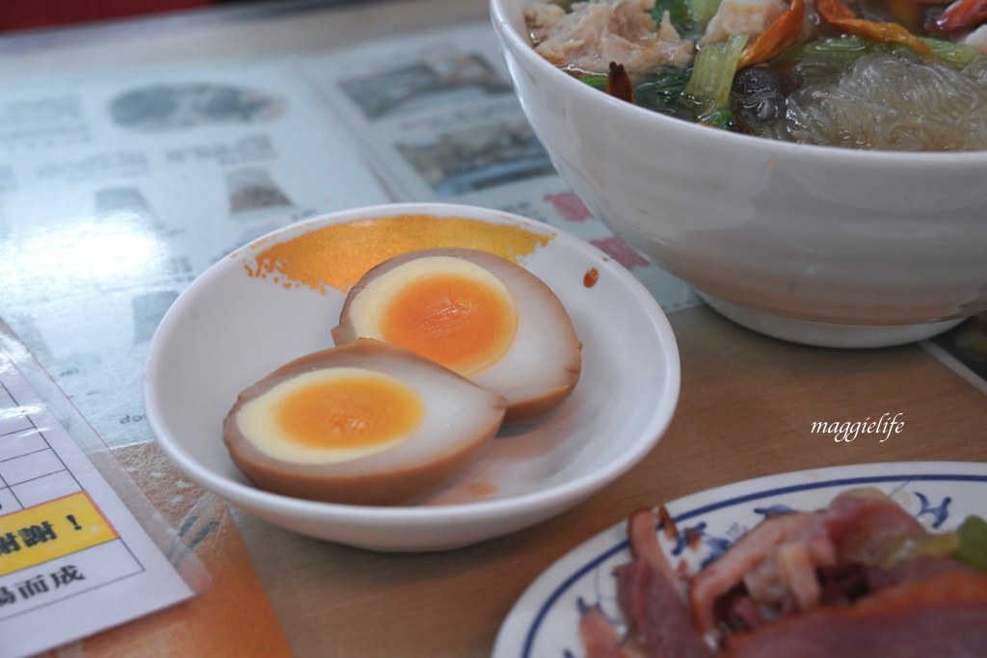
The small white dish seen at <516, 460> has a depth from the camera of 278 millimetres.
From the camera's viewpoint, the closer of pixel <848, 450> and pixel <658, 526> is pixel <658, 526>.
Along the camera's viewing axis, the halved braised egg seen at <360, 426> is 258 millimetres out.
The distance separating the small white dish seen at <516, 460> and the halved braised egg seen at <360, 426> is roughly 36 millimetres.
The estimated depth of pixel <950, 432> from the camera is 300 millimetres.
